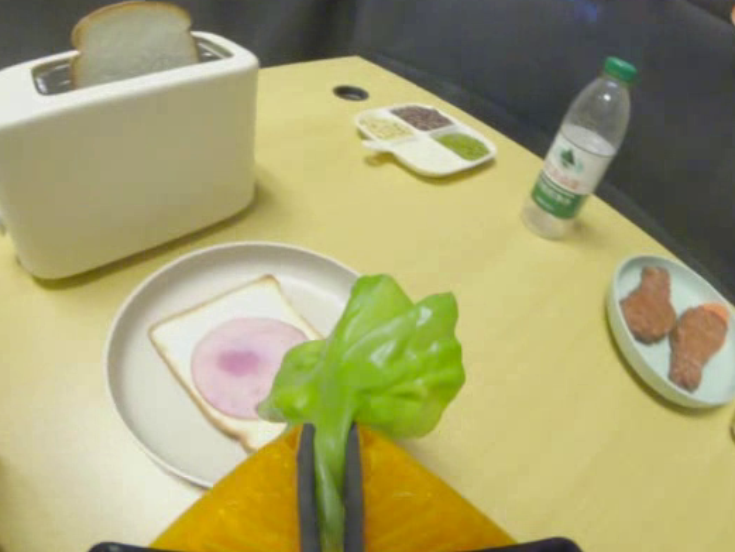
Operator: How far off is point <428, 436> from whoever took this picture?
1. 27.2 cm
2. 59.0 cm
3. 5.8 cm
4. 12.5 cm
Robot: 1
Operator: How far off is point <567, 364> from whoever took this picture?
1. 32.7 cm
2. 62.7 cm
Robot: 1
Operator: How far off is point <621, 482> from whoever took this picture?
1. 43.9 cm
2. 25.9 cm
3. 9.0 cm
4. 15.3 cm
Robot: 2
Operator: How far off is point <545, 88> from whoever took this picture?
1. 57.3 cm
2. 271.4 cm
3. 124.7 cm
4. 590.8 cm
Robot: 1
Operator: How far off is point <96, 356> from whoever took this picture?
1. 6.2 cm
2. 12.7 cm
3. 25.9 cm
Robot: 3
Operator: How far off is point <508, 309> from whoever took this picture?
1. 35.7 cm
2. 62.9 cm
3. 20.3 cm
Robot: 1
